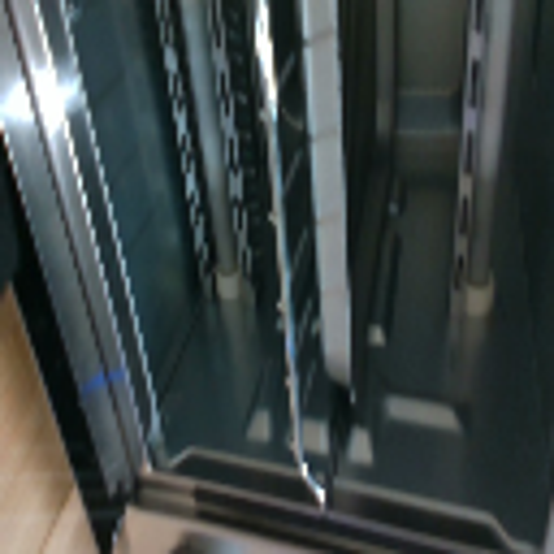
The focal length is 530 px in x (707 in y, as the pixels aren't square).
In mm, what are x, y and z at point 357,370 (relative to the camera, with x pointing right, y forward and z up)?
(36, 241, -32)

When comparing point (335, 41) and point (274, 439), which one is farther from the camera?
point (274, 439)

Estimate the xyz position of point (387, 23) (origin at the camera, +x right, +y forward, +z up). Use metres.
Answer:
(0.074, 0.361, 0.127)

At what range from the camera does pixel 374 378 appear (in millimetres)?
257

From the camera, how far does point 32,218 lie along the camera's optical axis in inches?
6.84

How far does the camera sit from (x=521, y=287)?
0.28 meters

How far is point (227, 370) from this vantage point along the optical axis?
27.0cm

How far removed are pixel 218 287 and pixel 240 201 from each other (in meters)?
0.04

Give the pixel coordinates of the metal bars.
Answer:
[279,240]

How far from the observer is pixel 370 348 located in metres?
0.27

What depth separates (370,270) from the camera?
11.51 inches

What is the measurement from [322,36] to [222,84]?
101 millimetres

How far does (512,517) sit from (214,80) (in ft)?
0.63

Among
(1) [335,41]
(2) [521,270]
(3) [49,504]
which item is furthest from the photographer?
(2) [521,270]

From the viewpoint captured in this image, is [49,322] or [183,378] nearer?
[49,322]

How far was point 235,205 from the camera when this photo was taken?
0.28 m

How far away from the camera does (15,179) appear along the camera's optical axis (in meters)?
0.17

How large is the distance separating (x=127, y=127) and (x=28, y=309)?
7.9 centimetres
